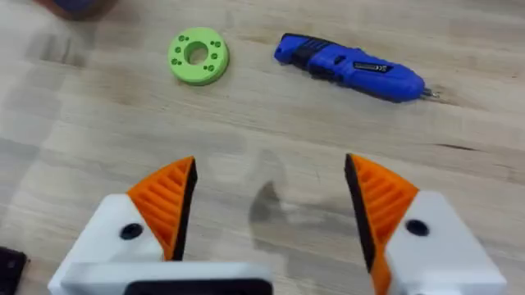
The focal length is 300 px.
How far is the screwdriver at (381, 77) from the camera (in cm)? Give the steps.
True span ≈ 23.4 cm
Edges: (278, 45), (438, 95)
Span in the image = √((438 - 278)² + (95 - 45)²) = 168 px
Depth = focal length · true span / span in the image = 300 · 23.4 / 168 = 41.8 cm
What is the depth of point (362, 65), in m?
0.392
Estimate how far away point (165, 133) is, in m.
0.449
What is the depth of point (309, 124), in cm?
43.0
